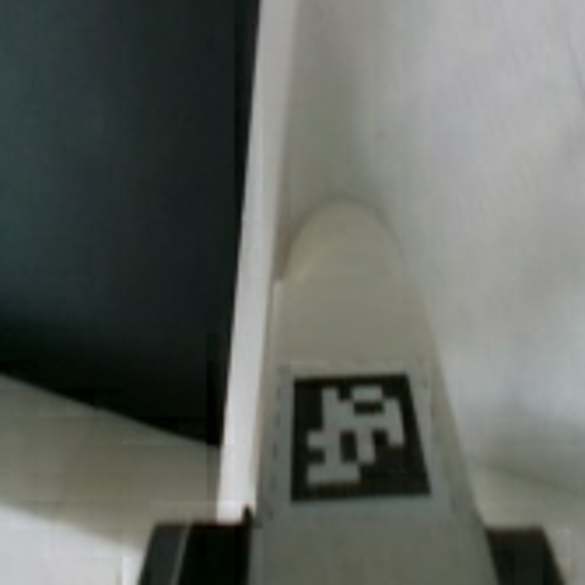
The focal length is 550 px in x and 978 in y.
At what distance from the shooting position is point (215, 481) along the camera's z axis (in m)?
0.15

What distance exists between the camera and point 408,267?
141 mm

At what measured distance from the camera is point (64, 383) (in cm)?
15.8

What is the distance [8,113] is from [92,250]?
0.089 ft

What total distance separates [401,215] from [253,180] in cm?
4.0

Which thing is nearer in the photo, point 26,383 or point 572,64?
point 572,64

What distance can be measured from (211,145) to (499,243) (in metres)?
0.07

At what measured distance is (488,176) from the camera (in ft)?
0.44

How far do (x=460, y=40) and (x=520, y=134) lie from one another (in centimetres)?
2.0

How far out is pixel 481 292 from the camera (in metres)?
0.14

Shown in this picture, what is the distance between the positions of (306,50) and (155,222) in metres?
0.05

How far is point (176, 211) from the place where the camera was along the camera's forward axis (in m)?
0.14

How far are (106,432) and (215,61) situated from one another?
2.54 inches

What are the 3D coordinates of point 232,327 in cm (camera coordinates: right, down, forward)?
(-1.6, 0.5, 15.1)

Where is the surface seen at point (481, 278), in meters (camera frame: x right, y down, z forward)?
(0.049, -0.002, 0.141)

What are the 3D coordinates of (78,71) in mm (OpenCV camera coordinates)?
(-52, -30, 138)

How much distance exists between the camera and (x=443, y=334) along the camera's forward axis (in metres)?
0.14

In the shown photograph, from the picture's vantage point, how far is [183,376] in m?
0.15

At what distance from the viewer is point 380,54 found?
0.13 m

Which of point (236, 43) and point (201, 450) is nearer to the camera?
point (236, 43)

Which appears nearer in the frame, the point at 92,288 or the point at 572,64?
the point at 572,64
